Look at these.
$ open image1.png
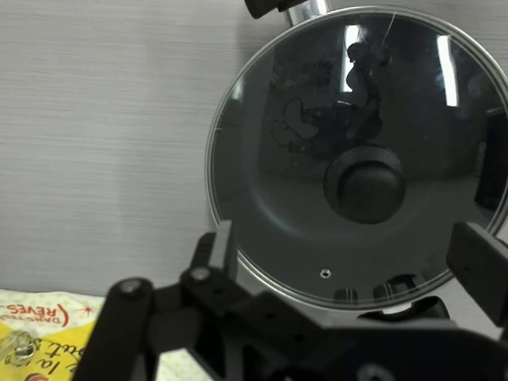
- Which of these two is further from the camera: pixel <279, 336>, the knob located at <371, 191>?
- the knob located at <371, 191>
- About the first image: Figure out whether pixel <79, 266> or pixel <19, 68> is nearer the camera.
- pixel <19, 68>
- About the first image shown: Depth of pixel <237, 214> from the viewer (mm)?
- 351 mm
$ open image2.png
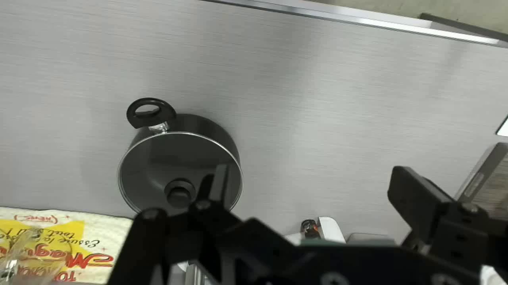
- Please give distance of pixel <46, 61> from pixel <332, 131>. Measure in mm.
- 599 mm
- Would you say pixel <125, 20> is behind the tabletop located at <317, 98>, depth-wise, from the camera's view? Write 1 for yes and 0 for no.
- 0
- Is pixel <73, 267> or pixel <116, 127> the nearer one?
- pixel <116, 127>
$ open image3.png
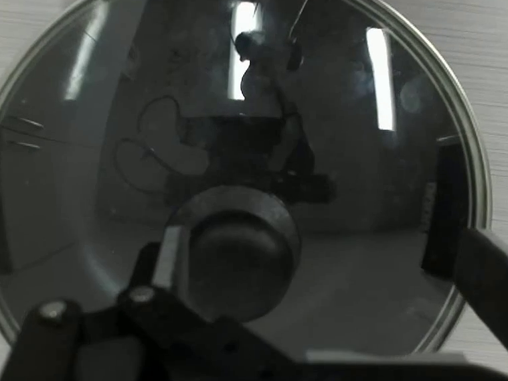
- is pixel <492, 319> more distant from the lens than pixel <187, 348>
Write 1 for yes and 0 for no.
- 1
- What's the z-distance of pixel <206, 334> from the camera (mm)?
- 96 mm
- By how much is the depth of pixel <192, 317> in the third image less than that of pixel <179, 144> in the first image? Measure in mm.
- 328 mm
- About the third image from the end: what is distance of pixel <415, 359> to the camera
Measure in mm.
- 86 mm
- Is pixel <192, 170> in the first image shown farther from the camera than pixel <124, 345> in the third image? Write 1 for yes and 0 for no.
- 1
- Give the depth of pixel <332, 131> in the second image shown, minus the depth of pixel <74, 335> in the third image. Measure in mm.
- 574 mm
